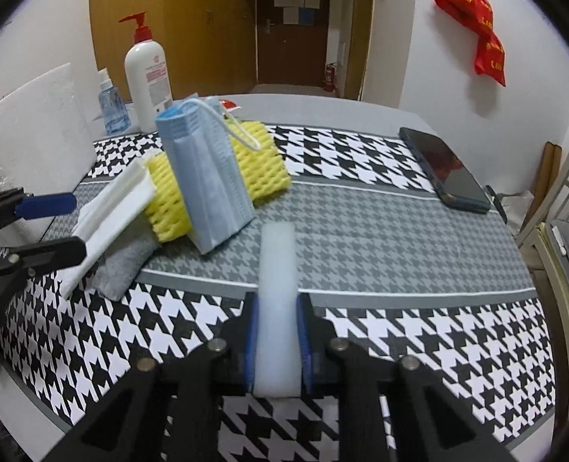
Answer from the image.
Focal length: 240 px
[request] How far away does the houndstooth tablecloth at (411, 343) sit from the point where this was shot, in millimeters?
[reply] roughly 112 millimeters
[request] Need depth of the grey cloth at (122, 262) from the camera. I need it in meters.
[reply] roughly 0.128 meters
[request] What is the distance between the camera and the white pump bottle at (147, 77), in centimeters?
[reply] roughly 23.6 centimeters
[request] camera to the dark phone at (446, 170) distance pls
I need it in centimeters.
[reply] roughly 22.2 centimeters
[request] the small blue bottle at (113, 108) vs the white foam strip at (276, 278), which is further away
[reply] the small blue bottle
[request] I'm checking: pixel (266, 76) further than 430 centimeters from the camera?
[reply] nope
